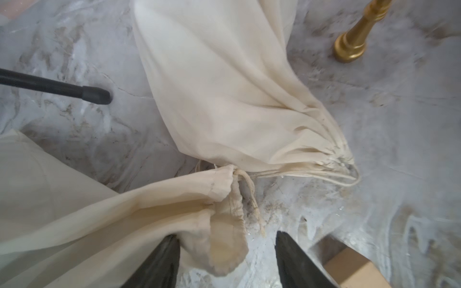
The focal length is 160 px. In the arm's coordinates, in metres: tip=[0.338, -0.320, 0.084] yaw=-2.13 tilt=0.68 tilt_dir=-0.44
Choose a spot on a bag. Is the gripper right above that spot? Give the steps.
Bag: at (242, 115)
Going straight down, the gripper lands at: (234, 218)
Offset right in the picture: about 0.010 m
Offset up in the picture: about 0.075 m
Picture right, in the arm's axes = (cos(yaw), sin(yaw)) = (cos(-2.13), sin(-2.13)) = (-0.531, -0.848)
Picture up, in the arm's axes = (-sin(yaw), cos(yaw)) = (0.848, -0.531)
Move = offset right * picture right + offset up * picture up = 0.010 * (-0.531, -0.848) + 0.075 * (0.848, -0.531) = (0.058, -0.048) m
Goal = tip + move = (0.338, -0.320) + (0.058, -0.048) = (0.396, -0.368) m
Distance to move = sqrt(0.058^2 + (-0.048)^2) = 0.075 m
Lined up (within 0.02 m)? 0.075 >= 0.02, so no
